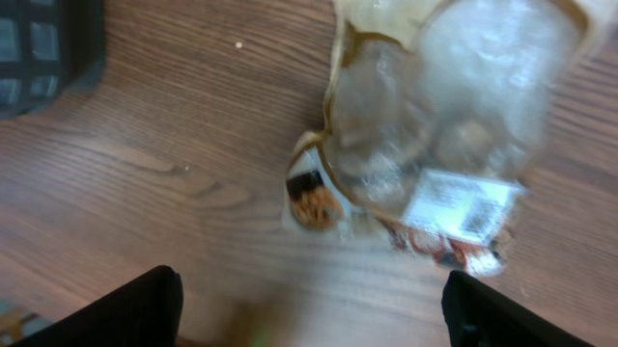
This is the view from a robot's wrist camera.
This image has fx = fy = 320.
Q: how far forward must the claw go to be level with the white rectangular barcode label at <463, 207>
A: Roughly 6.7 cm ahead of the tips.
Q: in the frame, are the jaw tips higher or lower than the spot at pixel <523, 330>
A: In the frame, the jaw tips appear higher than the spot at pixel <523, 330>.
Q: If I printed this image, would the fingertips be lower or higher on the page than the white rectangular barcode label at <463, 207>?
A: In the image, the fingertips appear lower than the white rectangular barcode label at <463, 207>.
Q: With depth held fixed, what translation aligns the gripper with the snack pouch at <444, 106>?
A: Shift 7.6 cm to the right and 2.9 cm up.
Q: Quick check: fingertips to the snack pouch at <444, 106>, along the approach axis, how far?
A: Approximately 10.3 cm.
